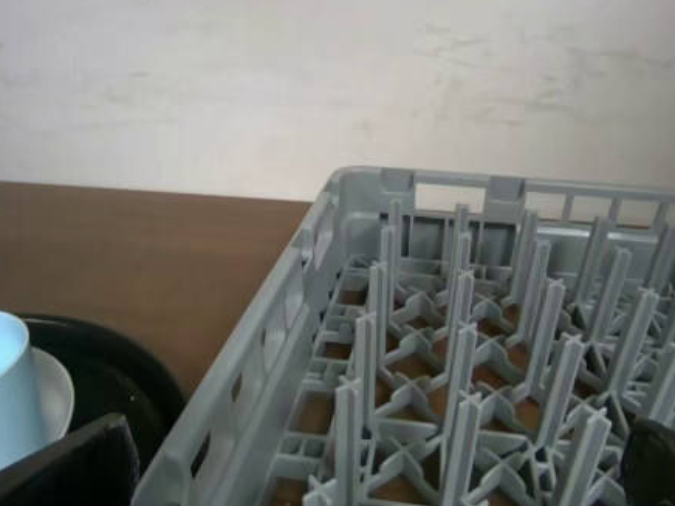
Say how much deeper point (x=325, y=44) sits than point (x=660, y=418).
29.0 centimetres
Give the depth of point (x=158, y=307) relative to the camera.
44.0 centimetres
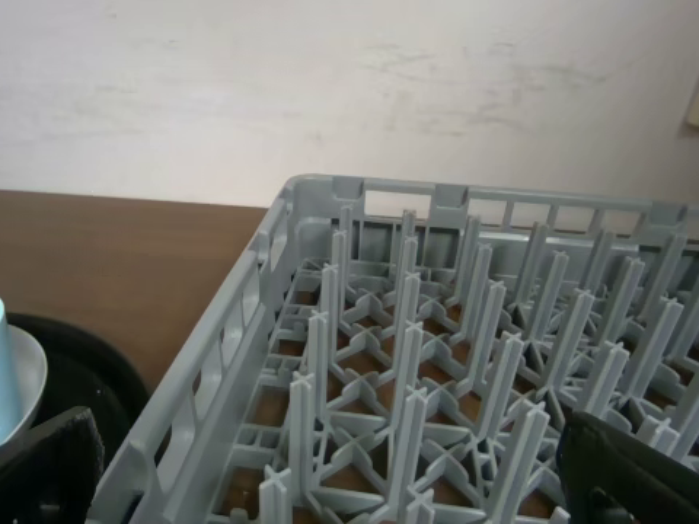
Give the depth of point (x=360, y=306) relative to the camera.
40.5 centimetres
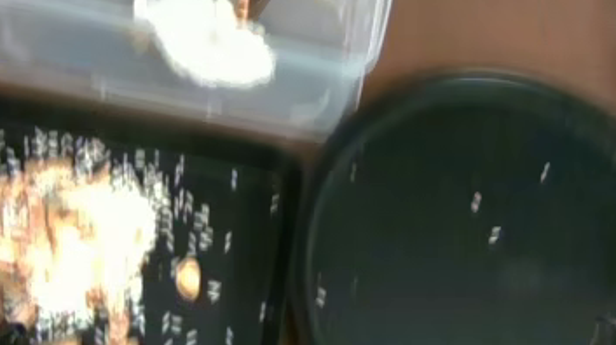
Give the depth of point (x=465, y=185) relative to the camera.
46.0 centimetres
